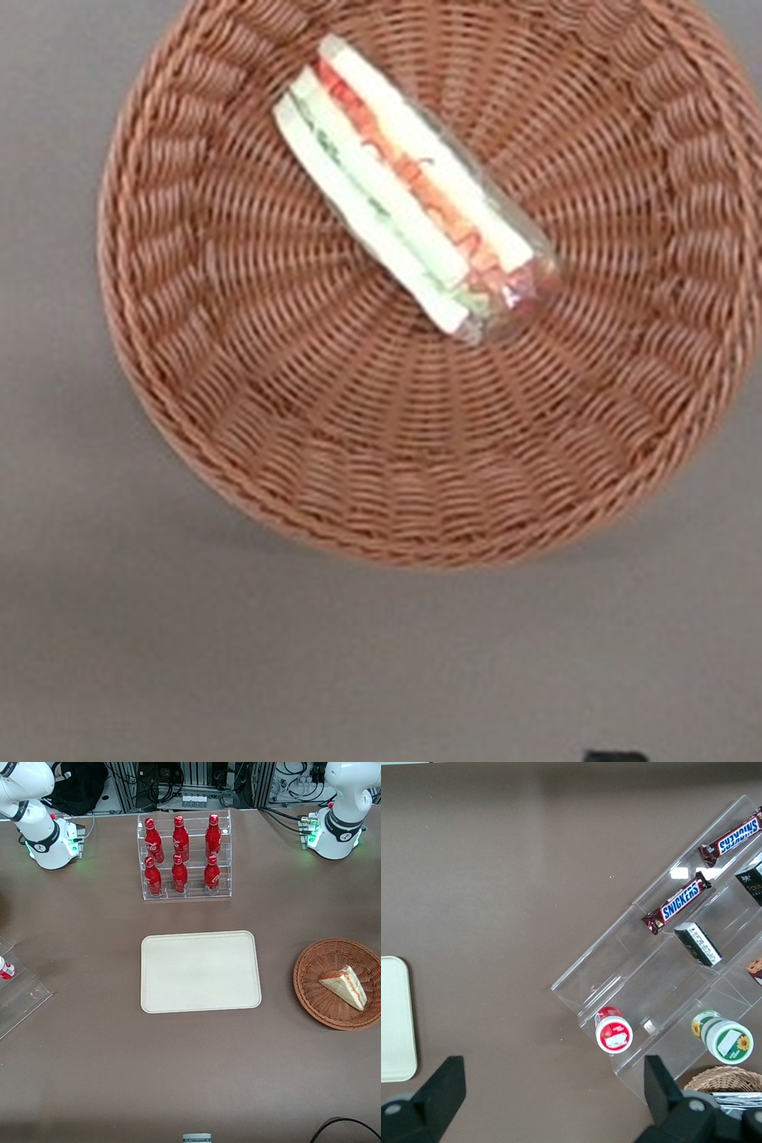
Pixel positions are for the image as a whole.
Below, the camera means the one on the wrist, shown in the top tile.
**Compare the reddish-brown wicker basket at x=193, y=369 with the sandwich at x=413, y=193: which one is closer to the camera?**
The sandwich, by the look of it.

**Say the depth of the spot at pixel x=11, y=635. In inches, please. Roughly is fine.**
I'd say 26 inches.

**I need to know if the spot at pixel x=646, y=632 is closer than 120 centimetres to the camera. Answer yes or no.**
Yes

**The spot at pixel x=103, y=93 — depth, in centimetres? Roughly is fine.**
About 60 centimetres from the camera.

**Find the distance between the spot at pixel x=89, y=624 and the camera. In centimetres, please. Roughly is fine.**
Around 66 centimetres.

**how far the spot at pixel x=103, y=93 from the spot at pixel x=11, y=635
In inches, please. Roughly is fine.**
Around 11 inches.

